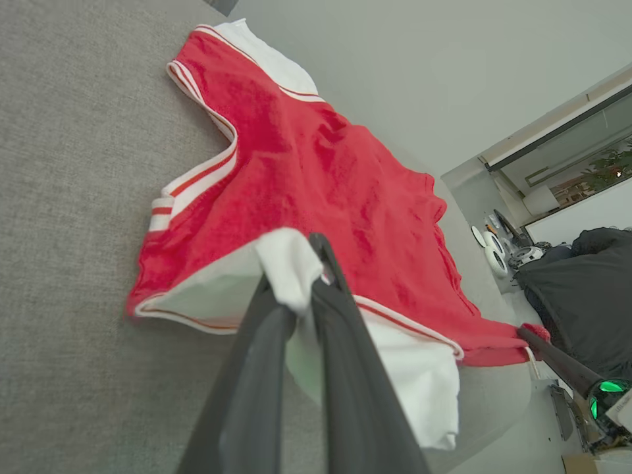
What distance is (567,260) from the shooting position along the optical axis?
5.453ft

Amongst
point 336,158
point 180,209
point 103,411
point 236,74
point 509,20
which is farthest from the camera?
point 509,20

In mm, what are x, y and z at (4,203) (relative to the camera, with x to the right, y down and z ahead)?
(-132, -14, 124)

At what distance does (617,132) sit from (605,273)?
3177 mm

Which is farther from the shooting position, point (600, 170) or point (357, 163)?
point (600, 170)

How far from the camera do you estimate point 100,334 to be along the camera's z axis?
13.4cm

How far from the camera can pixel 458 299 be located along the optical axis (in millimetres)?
385

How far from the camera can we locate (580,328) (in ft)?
4.830

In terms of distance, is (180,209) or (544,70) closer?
(180,209)

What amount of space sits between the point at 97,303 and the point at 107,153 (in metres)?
0.082

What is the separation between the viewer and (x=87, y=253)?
0.462 ft

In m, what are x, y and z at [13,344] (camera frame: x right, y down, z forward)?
(-0.115, 0.042, 0.112)

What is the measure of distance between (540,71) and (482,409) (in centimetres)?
91.9

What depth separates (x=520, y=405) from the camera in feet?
1.579

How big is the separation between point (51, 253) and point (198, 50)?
20.1cm

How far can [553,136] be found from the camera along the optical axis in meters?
3.546

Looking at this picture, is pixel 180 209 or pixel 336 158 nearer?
pixel 180 209

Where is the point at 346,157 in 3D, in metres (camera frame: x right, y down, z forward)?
(0.030, -0.079, 0.317)

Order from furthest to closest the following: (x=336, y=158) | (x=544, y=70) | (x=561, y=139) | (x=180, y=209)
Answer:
(x=561, y=139), (x=544, y=70), (x=336, y=158), (x=180, y=209)

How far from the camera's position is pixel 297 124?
30.1 centimetres

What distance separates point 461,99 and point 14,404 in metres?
1.070

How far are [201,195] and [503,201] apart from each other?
408.1cm

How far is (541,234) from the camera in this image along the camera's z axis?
10.957ft
